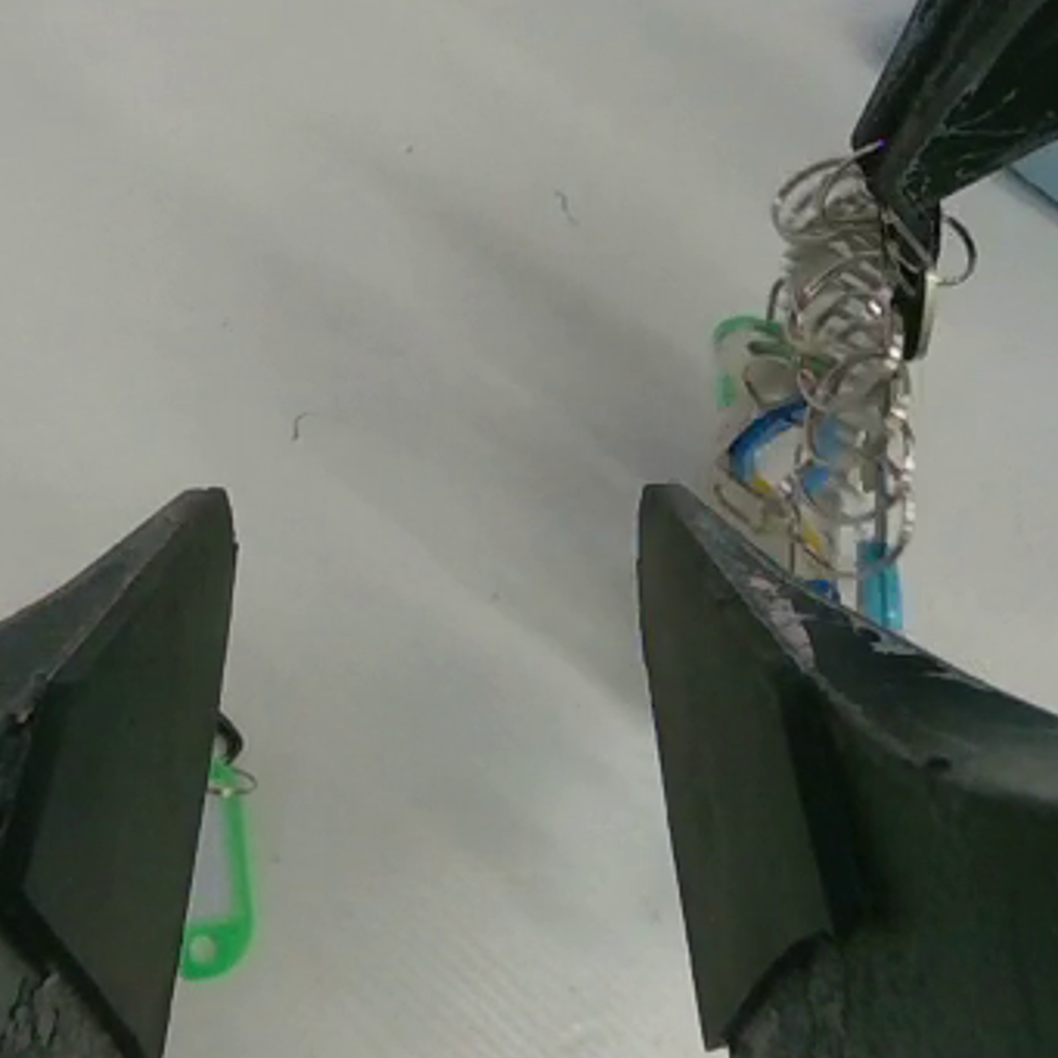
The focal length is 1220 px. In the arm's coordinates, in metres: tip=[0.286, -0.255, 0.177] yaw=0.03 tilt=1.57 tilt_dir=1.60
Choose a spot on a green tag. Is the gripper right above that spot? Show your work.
Green tag: at (221, 885)
Going straight down, the gripper lands at: (309, 893)
Gap right in the picture ≈ -0.020 m
Gap up in the picture ≈ 0.001 m
Picture right, in the arm's axes = (cos(yaw), sin(yaw)) = (cos(0.03), sin(0.03)) = (1.000, 0.030)
Picture up, in the arm's axes = (-sin(yaw), cos(yaw)) = (-0.030, 1.000)
Move = gap right · picture right + gap up · picture up = -0.020 · (1.000, 0.030) + 0.001 · (-0.030, 1.000) = (-0.020, 0.000) m
Goal = tip + move = (0.286, -0.255) + (-0.020, 0.000) = (0.266, -0.255) m
Distance to move = √((-0.020)² + 0.000²) = 0.02000 m
Lined up (within 0.02 m)? 0.02000 ≥ 0.02, so no
